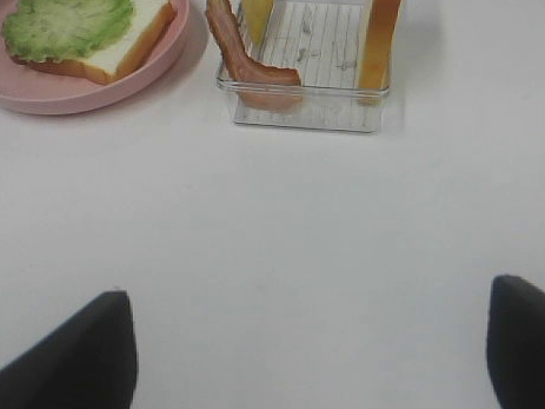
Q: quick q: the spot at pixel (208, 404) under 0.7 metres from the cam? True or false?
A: true
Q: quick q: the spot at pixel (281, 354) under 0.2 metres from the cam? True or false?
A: false
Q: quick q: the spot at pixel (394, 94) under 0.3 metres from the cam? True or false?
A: false
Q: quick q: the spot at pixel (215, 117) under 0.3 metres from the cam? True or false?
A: false
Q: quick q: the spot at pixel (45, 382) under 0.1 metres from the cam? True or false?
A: true
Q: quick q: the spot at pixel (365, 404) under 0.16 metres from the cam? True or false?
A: false
